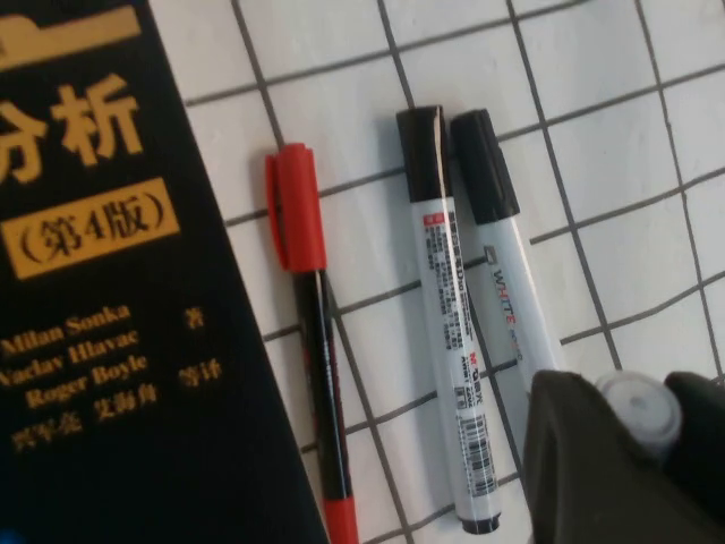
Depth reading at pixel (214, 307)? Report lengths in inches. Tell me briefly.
It's roughly 7.5 in from the lens.
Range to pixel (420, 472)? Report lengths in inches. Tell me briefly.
It's roughly 9.8 in from the lens.
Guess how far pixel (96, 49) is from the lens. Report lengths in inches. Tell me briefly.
Estimated at 7.3 in.
